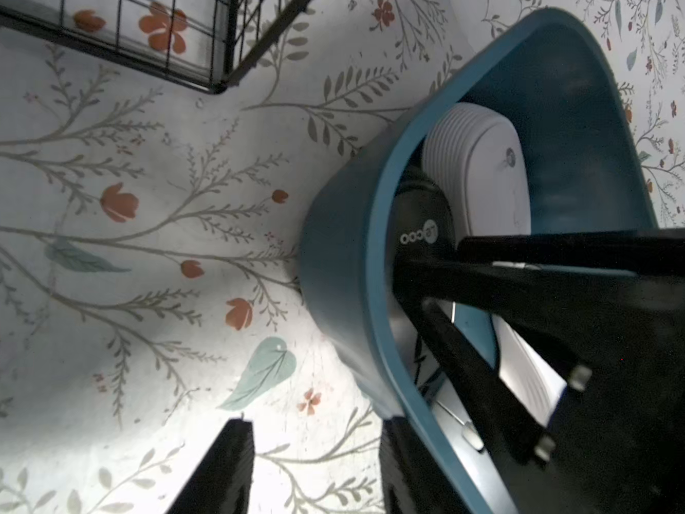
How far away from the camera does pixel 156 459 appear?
0.383ft

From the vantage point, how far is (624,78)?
1.066 ft

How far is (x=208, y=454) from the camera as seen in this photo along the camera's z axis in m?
0.08

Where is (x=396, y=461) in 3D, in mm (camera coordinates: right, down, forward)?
(12, 44, 83)

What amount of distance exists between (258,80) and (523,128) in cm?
13.5

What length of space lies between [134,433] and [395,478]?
0.284 feet

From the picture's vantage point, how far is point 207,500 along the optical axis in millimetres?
65

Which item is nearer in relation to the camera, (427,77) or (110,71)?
(110,71)

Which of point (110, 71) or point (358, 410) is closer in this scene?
point (110, 71)

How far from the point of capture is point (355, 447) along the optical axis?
0.541 ft

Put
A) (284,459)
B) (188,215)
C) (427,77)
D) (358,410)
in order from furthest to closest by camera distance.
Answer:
1. (427,77)
2. (358,410)
3. (284,459)
4. (188,215)

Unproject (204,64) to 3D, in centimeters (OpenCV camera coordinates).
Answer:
(-5.2, -6.7, 12.0)

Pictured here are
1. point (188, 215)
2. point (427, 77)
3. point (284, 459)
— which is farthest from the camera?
point (427, 77)

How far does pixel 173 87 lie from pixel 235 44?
2.8 cm

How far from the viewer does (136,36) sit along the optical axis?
0.352 ft

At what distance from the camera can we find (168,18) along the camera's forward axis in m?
0.11

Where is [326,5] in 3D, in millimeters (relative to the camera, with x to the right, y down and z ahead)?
(-8, -106, 150)

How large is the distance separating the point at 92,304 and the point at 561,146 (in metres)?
0.21

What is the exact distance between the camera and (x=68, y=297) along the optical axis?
0.10 m

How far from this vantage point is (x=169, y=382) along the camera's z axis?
0.12 meters

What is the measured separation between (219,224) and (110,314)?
1.80 inches

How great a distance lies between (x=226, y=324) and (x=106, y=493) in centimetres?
6.1

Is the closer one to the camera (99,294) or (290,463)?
(99,294)
